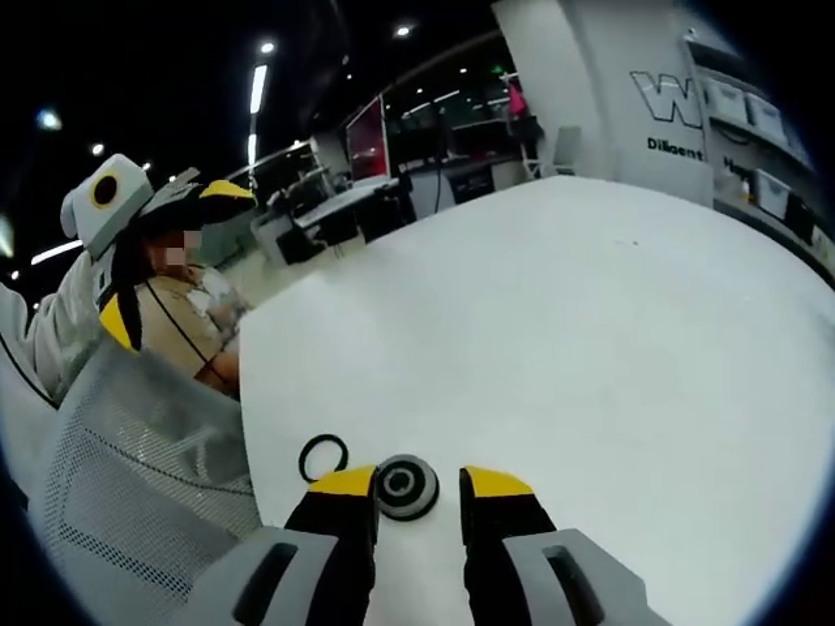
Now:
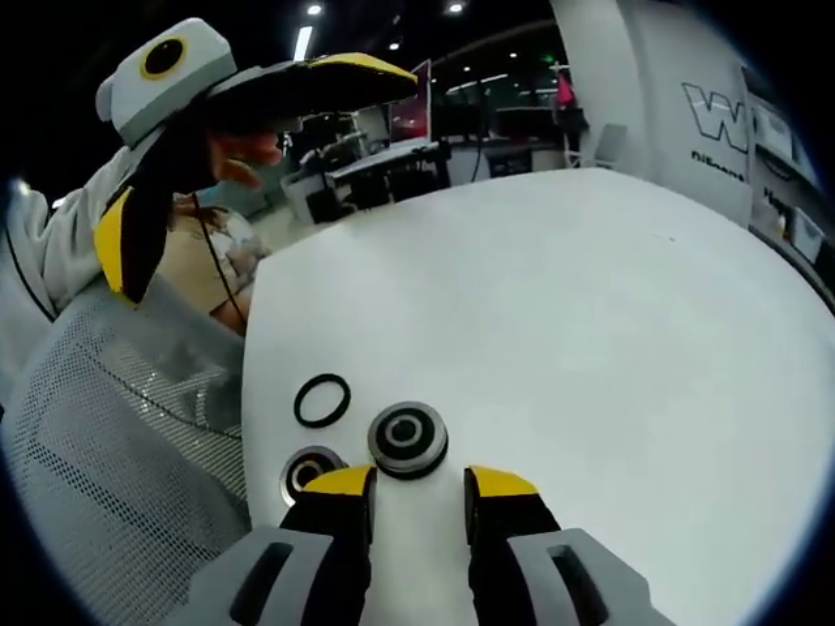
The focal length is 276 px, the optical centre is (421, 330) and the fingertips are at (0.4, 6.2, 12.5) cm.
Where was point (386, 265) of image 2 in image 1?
[363, 315]
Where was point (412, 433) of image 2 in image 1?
[407, 483]
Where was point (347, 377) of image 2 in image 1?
[342, 435]
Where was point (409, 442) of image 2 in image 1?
[404, 491]
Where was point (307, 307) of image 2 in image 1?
[294, 367]
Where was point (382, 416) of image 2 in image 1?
[379, 470]
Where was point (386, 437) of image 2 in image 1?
[385, 488]
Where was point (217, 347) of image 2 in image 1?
[214, 415]
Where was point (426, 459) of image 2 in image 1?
[420, 503]
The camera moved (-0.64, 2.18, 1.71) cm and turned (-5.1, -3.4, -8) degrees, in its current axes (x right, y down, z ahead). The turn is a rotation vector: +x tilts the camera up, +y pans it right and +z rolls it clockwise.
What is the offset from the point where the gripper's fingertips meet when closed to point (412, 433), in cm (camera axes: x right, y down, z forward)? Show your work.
Match in image 1: (407, 483)
Lens distortion: too large to triangulate
Depth by eye ≈ 13.5 cm
Right of the camera ≈ -0.4 cm
Down from the camera ≈ 5.3 cm
From the fingertips = (right, down, depth) - fingertips = (-0.4, 5.3, 13.5) - (0.4, 6.2, 12.5) = (-0.8, -0.9, 1.0) cm
Would closing now pinch that exact spot? maybe
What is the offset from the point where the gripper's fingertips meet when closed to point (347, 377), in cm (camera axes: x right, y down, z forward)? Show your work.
Match in image 1: (342, 435)
Lens distortion: too large to triangulate
Depth by eye ≈ 19.9 cm
Right of the camera ≈ -5.5 cm
Down from the camera ≈ 3.5 cm
From the fingertips = (right, down, depth) - fingertips = (-5.5, 3.5, 19.9) - (0.4, 6.2, 12.5) = (-5.9, -2.7, 7.4) cm
Would closing now pinch that exact spot? no
